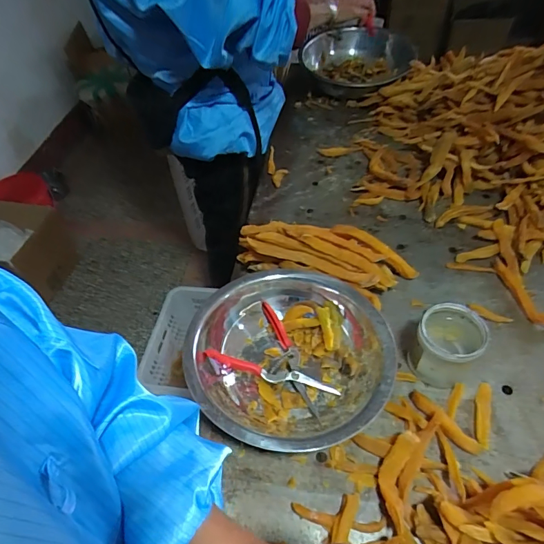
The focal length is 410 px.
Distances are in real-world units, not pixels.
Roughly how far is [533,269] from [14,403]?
76.6 centimetres

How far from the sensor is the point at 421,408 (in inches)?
21.88

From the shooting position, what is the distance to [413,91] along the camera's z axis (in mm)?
1029

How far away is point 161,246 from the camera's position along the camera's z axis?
193.1 centimetres

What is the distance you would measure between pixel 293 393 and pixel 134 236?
172.3 cm

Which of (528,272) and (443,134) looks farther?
(443,134)

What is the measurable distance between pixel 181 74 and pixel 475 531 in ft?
2.68

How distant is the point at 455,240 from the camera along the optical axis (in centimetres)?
76.7

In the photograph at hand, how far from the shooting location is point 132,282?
176.8cm

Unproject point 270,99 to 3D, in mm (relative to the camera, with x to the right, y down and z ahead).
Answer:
(-3, -375, 910)

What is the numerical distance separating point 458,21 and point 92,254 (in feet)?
7.52

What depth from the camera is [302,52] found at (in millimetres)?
1180

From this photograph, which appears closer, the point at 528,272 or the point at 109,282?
the point at 528,272

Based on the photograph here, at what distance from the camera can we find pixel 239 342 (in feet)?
2.09

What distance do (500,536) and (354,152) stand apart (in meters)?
0.77

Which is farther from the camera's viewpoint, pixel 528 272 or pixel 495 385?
pixel 528 272

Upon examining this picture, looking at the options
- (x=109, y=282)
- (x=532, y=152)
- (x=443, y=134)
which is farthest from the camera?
(x=109, y=282)

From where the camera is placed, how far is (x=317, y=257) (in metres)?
0.65

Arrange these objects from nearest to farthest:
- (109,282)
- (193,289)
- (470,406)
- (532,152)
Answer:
(470,406), (532,152), (193,289), (109,282)

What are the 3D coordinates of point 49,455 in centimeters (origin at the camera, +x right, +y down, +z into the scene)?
(-11.9, 9.8, 21.3)

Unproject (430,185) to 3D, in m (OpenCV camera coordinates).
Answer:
(0.319, -0.174, 0.839)

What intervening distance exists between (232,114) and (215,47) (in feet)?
0.55

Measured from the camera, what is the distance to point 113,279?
5.909 ft
